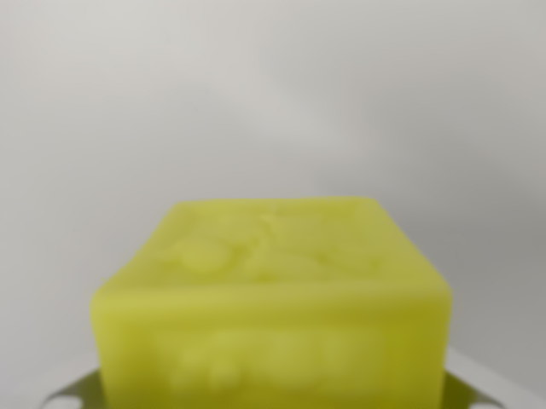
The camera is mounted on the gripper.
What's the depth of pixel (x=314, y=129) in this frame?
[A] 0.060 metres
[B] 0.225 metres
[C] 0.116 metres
B
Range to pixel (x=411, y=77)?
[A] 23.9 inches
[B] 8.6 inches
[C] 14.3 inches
B
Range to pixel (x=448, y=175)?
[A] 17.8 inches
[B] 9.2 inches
B
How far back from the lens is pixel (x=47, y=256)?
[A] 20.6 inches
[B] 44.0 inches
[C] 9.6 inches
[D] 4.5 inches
C
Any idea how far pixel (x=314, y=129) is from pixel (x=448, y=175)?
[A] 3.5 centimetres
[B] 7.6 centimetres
B
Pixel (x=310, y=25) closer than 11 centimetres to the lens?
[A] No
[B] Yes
A
